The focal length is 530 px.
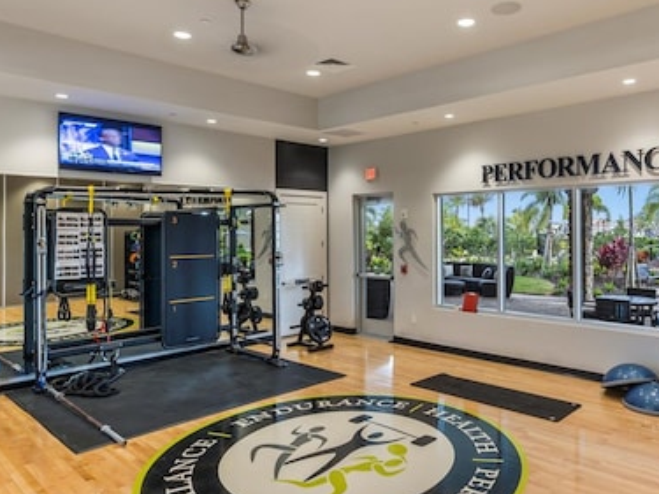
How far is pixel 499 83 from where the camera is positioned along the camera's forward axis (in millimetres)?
5438

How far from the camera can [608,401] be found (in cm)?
499

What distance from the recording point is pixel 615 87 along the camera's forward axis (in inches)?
200

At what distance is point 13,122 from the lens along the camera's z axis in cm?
632

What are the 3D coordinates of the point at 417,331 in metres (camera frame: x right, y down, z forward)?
(1.33, 1.24, 7.80)

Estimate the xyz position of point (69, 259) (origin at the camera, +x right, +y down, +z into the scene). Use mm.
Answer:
(-2940, 128, 6628)

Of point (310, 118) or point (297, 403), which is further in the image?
point (310, 118)

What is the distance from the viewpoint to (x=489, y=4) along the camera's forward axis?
4.35 m

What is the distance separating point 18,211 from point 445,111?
16.8 feet

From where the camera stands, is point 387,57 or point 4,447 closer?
point 4,447

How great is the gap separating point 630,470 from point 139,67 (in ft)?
19.8

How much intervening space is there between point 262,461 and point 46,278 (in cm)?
362

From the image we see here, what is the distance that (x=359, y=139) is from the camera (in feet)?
27.4

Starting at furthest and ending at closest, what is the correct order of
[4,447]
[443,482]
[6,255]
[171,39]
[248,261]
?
1. [248,261]
2. [6,255]
3. [171,39]
4. [4,447]
5. [443,482]

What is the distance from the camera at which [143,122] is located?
7.16m

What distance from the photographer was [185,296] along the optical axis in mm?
7367

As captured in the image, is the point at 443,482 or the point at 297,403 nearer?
the point at 443,482

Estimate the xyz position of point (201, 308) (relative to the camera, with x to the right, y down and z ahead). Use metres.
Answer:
(-1.67, 0.81, 7.49)

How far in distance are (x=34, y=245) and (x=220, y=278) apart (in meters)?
2.23

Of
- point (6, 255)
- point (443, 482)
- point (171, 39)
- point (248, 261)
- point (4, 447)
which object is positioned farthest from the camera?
point (248, 261)

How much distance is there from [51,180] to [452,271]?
202 inches

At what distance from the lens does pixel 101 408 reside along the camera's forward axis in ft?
17.6

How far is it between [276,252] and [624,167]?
4.34 metres
